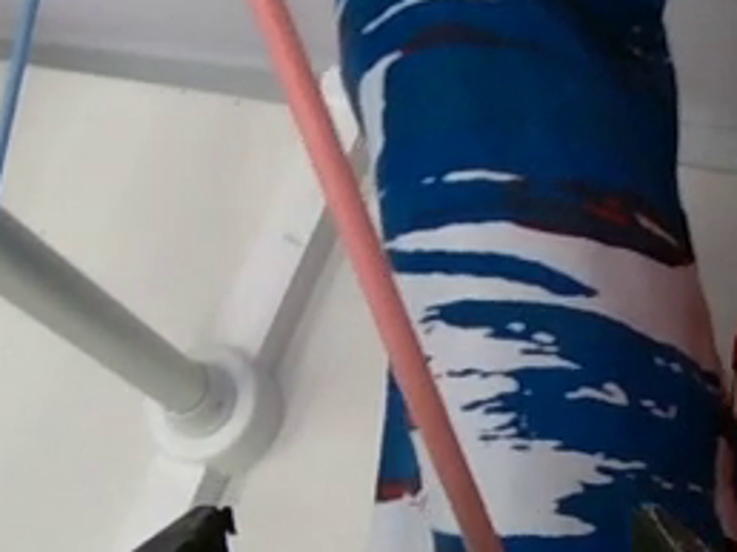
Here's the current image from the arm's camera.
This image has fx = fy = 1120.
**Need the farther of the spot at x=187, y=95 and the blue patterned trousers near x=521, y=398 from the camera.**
The spot at x=187, y=95.

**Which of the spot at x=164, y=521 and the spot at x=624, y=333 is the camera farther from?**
The spot at x=164, y=521.

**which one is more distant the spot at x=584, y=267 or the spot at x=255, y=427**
The spot at x=255, y=427.

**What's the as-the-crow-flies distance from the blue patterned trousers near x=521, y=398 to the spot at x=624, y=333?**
Approximately 25 mm.

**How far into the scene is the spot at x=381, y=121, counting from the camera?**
Approximately 240 mm.

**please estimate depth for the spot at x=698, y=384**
Approximately 224 mm.

